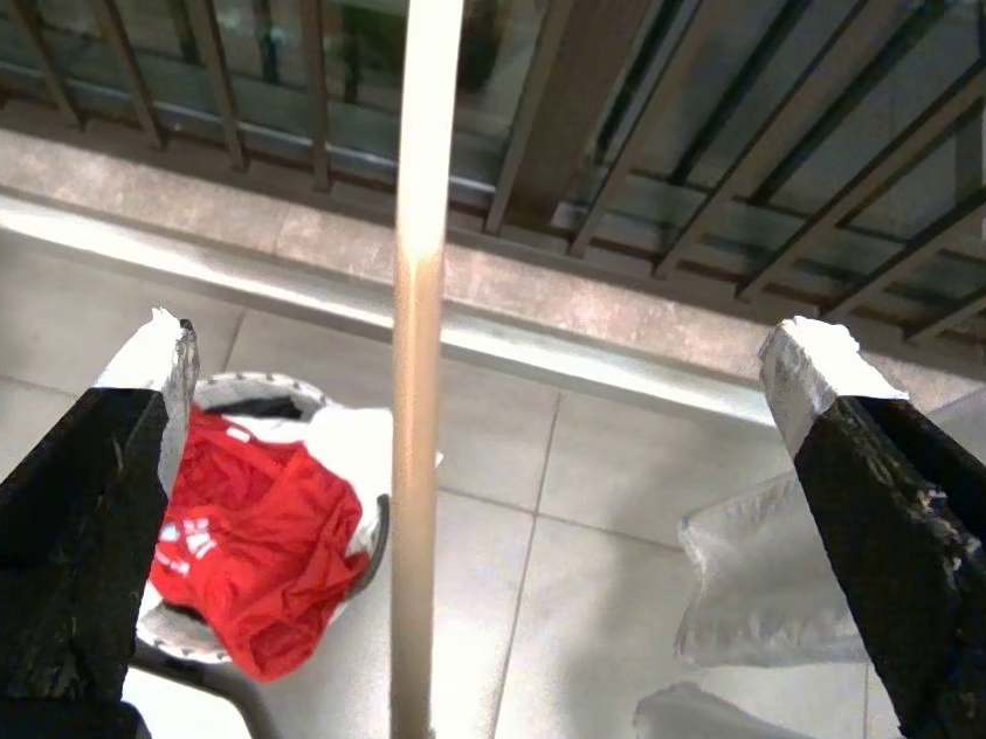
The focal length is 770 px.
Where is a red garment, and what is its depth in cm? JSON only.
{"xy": [250, 565], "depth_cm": 91.3}
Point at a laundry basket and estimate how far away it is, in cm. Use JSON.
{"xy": [172, 629], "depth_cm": 95.0}
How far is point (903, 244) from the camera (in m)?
0.951
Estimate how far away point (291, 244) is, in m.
1.139
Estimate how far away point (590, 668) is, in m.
1.235
